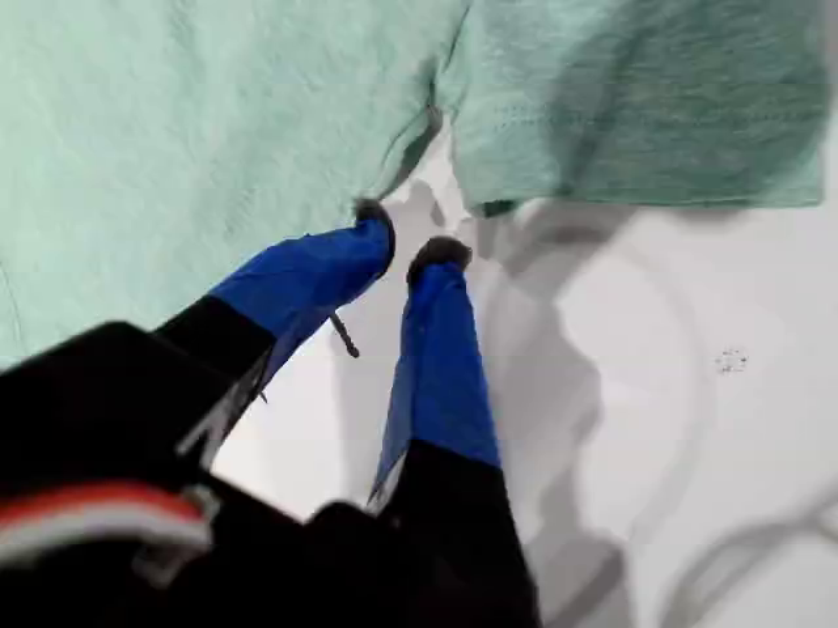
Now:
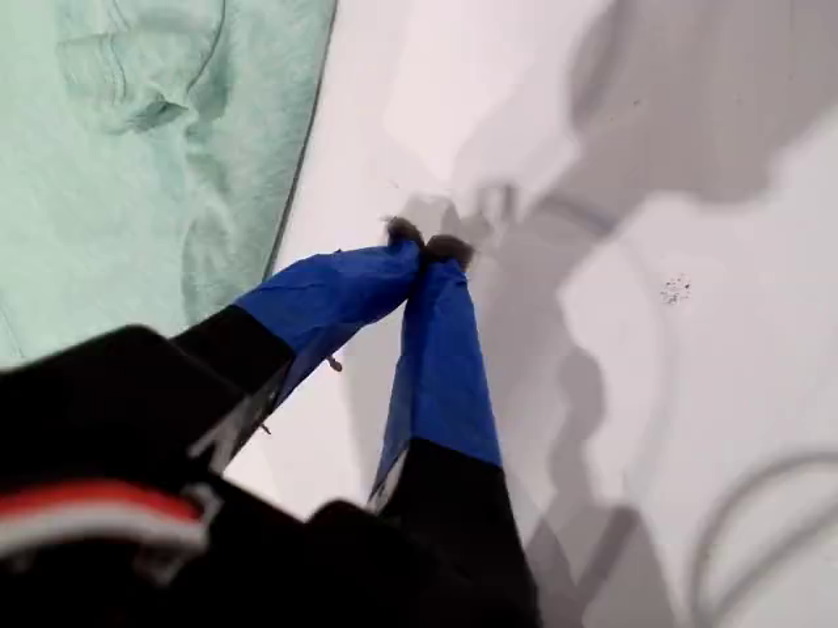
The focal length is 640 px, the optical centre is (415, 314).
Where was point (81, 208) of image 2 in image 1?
[83, 122]
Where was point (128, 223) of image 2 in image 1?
[138, 152]
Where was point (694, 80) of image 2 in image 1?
[805, 164]
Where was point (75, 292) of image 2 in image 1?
[62, 211]
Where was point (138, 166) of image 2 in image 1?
[159, 93]
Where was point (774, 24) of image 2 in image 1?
out of view
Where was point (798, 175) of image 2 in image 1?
out of view
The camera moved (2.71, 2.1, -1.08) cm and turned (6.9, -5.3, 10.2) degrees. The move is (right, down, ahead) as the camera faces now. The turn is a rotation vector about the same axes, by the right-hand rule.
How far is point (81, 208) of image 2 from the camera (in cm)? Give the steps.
Match in image 1: (83, 122)
Lens distortion: small
With the camera's turn undone = (83, 122) rotated by (-6.9, 5.3, -10.2) degrees = (141, 262)
Disparity in x = 141 - 81 = 60 px
Pixels from centre = 141 - 415 = -274 px
Depth = (focal length * move right - pixels from centre * move ahead) / disparity = (640 * 2.71 - (-274) * (-1.08)) / 60 = (1734.4 - 295.92) / 60 = 1438.48 / 60 = 24.0 cm
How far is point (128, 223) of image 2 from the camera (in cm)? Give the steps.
Match in image 1: (138, 152)
Lens distortion: small
With the camera's turn undone = (138, 152) rotated by (-6.9, 5.3, -10.2) degrees = (194, 279)
Disparity in x = 194 - 128 = 66 px
Pixels from centre = 194 - 415 = -221 px
Depth = (focal length * move right - pixels from centre * move ahead) / disparity = (640 * 2.71 - (-221) * (-1.08)) / 66 = (1734.4 - 238.68) / 66 = 1495.72 / 66 = 22.7 cm
